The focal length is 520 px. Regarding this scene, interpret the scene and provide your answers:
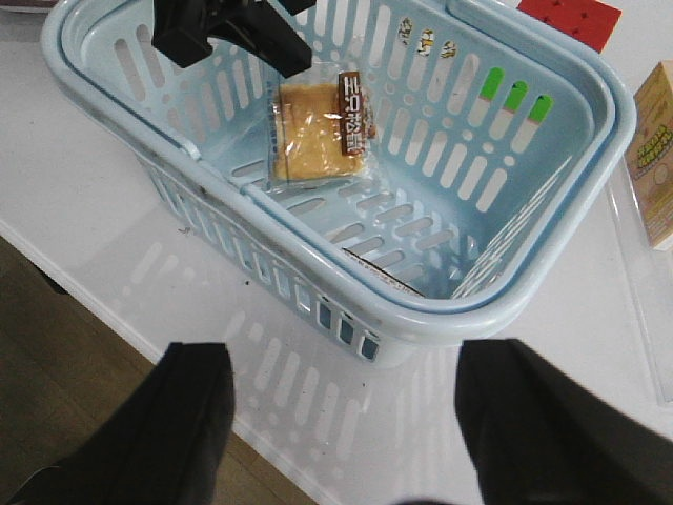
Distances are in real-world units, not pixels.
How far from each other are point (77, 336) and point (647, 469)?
50.87 inches

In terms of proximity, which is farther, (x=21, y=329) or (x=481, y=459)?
(x=21, y=329)

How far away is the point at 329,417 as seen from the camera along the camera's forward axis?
38.8cm

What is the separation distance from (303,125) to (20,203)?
10.21 inches

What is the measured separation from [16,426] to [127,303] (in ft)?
2.936

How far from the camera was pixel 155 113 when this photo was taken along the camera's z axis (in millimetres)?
401

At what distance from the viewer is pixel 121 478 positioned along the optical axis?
0.076 meters

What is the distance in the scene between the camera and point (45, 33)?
29.8 centimetres

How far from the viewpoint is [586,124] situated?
12.74 inches

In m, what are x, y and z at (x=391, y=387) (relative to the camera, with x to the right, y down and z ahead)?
(0.045, 0.114, 0.401)

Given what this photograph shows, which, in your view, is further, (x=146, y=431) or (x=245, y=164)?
(x=245, y=164)

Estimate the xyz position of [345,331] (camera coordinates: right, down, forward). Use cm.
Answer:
(0.9, 6.5, 37.0)

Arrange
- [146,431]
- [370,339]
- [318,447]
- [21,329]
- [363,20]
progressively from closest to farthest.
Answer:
1. [146,431]
2. [370,339]
3. [318,447]
4. [363,20]
5. [21,329]

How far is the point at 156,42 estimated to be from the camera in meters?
0.268

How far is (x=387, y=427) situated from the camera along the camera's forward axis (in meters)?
0.387

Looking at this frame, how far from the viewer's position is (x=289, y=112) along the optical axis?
0.427 meters

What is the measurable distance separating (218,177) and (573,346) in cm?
32.6

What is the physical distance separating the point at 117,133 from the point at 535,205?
0.246 metres

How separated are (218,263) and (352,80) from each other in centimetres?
18.8

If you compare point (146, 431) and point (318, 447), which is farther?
point (318, 447)

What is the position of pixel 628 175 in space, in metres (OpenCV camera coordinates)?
(0.289, -0.064, 0.512)

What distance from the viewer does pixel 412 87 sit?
1.360 feet

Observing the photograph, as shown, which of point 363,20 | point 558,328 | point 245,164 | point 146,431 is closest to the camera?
point 146,431
